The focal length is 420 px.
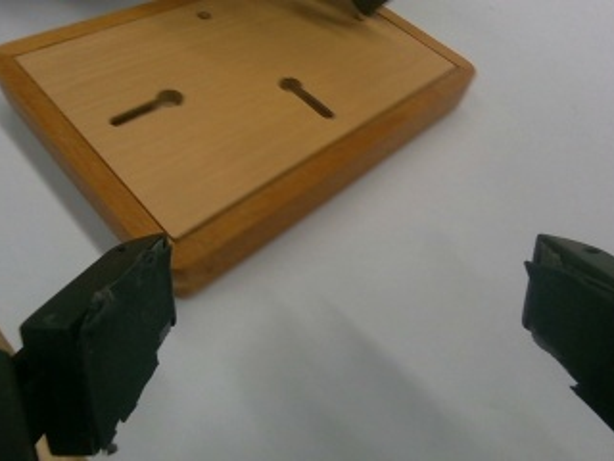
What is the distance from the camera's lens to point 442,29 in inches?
9.89

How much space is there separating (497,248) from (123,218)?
0.14 meters

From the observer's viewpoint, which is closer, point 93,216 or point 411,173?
point 93,216

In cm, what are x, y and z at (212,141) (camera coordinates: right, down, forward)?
(-3.3, -3.1, 14.7)

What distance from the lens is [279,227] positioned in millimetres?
147

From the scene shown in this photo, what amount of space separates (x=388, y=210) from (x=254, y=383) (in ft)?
0.28

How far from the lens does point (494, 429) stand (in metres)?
0.13

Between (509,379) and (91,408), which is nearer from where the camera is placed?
(91,408)

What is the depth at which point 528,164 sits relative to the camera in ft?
0.64

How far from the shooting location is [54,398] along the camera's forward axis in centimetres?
6.1

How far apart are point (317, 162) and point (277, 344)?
64 mm

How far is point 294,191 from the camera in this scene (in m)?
0.14

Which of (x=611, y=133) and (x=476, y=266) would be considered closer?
(x=476, y=266)

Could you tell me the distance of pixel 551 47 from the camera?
0.26 m

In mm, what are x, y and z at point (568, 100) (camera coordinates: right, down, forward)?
(146, -72, 229)

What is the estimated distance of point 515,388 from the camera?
0.14m

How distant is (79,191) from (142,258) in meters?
0.08
